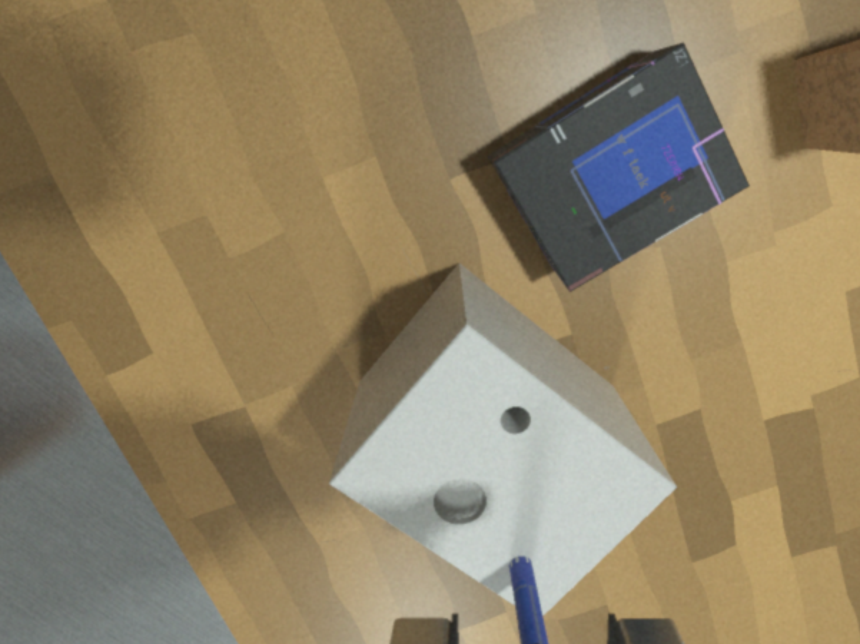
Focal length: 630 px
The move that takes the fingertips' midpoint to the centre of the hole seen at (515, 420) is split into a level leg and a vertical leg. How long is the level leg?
~1.0 cm
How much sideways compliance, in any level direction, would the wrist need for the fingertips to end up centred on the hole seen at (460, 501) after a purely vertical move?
~2.3 cm
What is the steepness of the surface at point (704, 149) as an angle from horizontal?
~0 degrees
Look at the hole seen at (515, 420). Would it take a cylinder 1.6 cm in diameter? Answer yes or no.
No
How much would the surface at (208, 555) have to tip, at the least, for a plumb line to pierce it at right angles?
~0 degrees
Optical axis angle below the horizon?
~71 degrees
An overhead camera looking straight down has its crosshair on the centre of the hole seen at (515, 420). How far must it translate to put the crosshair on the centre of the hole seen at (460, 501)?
~3.3 cm
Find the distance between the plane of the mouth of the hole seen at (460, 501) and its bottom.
~0.3 cm
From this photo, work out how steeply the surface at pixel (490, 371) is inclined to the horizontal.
~0 degrees
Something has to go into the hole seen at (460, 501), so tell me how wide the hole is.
~1.7 cm
